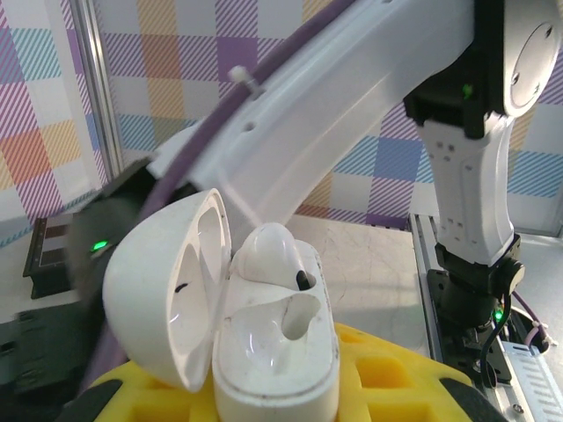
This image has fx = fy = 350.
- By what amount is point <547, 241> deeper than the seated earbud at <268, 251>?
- About 0.601 metres.
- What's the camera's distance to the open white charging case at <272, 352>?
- About 0.057 metres.
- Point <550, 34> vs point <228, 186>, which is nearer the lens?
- Point <228, 186>.
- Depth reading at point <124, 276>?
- About 0.060 metres.
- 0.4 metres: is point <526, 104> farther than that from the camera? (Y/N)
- N.
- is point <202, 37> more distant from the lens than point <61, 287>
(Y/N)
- Y.
